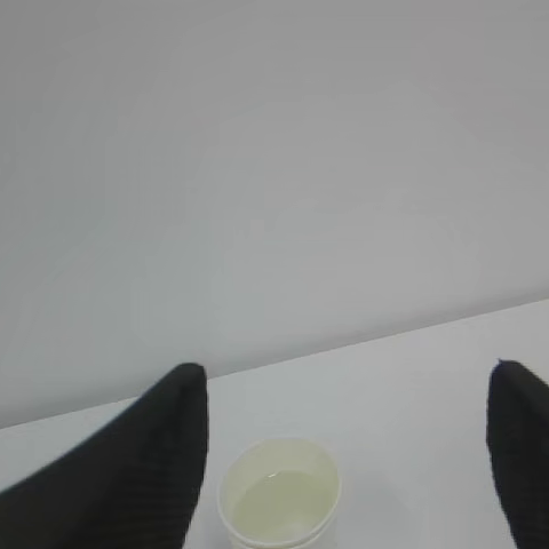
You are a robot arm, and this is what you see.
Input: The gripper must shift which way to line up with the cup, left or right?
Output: left
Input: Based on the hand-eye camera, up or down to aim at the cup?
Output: down
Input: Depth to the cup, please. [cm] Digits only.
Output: 35.5
